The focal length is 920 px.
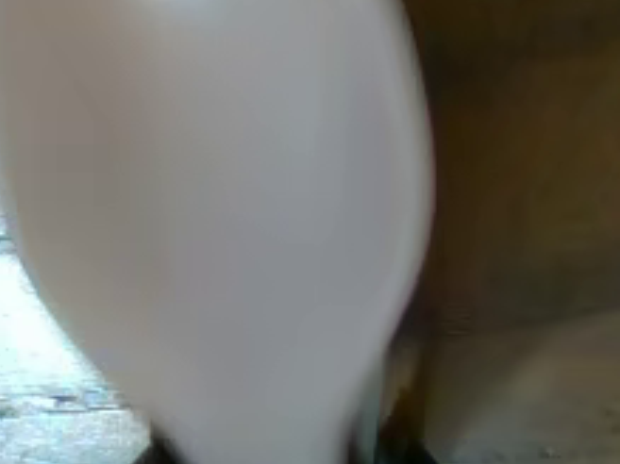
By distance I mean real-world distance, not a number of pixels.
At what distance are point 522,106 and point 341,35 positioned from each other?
0.017 m

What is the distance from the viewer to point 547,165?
78 millimetres

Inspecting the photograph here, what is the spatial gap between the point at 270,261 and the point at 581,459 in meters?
0.042

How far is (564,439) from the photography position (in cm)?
9.5

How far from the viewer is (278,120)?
7.1 cm

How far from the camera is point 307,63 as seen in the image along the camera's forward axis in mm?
68

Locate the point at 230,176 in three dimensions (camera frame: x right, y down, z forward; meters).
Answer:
(-0.006, -0.004, 0.073)

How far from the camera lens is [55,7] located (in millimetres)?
67

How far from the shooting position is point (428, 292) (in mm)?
85

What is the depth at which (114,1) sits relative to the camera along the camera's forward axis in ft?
0.219

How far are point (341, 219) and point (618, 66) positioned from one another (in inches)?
0.99

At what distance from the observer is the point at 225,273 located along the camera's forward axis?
0.078 metres

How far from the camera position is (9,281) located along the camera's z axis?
84 millimetres

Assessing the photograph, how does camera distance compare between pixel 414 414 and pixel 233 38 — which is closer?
pixel 233 38

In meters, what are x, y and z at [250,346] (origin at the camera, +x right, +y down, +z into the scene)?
(-0.005, 0.010, 0.082)

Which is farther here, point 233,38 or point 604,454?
point 604,454

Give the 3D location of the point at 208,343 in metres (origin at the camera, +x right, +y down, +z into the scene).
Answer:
(-0.009, 0.010, 0.082)

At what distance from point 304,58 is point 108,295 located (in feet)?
0.092

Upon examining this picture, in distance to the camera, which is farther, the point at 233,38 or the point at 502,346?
the point at 502,346

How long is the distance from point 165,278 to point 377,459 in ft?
0.099
